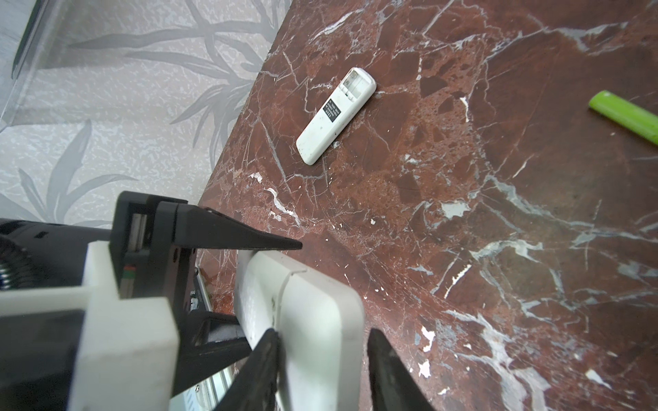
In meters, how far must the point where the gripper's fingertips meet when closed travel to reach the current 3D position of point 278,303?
0.021

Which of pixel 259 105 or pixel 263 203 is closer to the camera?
pixel 263 203

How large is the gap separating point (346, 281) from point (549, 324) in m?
0.158

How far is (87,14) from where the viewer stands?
0.440m

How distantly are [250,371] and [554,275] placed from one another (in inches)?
7.53

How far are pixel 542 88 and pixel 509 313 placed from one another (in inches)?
6.40

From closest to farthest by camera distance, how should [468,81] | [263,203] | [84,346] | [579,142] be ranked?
[84,346] → [579,142] → [468,81] → [263,203]

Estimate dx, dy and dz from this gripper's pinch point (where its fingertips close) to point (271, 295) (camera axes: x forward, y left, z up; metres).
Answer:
(0.010, 0.021, 0.013)

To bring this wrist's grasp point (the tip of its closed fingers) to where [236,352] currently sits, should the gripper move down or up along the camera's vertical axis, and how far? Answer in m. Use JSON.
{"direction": "down", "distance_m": 0.030}

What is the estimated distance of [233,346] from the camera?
5.38 inches

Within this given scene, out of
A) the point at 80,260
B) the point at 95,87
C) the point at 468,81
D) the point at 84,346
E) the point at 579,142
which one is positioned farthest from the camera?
the point at 95,87

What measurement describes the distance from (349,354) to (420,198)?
18.3 centimetres

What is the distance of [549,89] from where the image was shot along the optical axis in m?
0.178

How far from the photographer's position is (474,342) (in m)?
0.168

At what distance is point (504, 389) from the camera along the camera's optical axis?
0.152m

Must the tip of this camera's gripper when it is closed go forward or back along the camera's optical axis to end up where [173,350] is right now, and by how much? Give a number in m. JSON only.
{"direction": "back", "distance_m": 0.032}

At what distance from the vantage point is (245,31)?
0.591 meters

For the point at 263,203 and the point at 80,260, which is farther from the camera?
the point at 263,203

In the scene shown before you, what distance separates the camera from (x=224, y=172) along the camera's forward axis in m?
0.556

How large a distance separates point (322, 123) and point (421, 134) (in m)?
0.138

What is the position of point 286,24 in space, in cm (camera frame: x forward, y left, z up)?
(53.8, 7.8, 39.6)

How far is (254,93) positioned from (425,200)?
491mm

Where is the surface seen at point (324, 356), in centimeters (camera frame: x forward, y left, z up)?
(6.9, -0.1, -4.2)

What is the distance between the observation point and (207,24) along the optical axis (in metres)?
0.545

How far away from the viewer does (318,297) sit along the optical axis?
0.251 feet

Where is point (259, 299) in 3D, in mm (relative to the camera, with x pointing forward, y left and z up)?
(118, 31, -44)

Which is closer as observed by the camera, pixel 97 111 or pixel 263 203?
pixel 263 203
